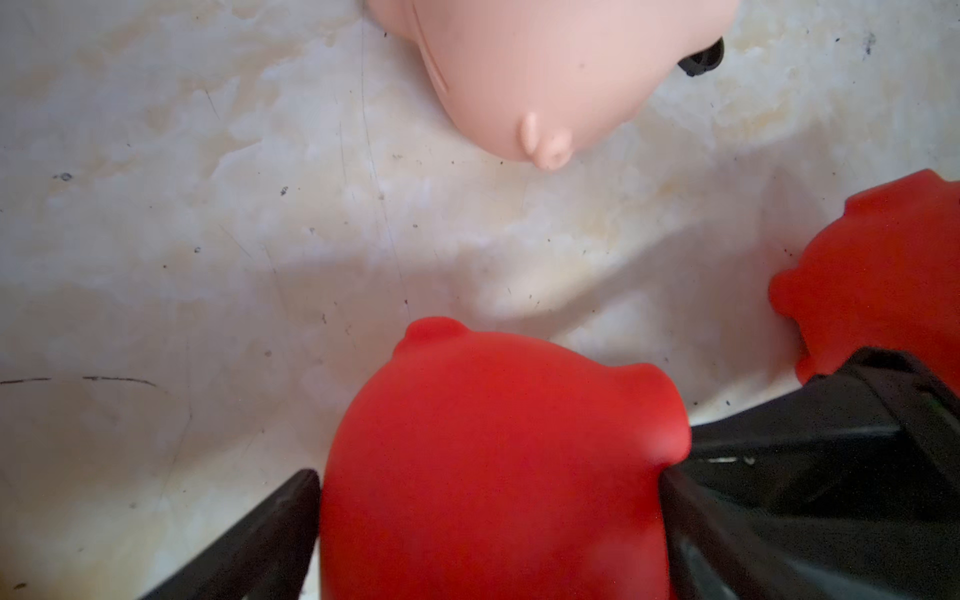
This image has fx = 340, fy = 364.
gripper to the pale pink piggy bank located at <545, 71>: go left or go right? Looks like right.
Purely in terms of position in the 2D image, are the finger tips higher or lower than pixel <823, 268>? The finger tips are lower in the 2D image.
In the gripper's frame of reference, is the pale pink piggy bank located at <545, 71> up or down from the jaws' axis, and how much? It's 9.9 cm up.
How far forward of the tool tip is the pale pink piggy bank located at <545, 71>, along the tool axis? Still 6.0 cm.
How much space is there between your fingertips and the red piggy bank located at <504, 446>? 2.8 cm away.
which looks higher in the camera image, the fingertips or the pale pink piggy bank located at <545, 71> In the camera image, the pale pink piggy bank located at <545, 71> appears higher than the fingertips.
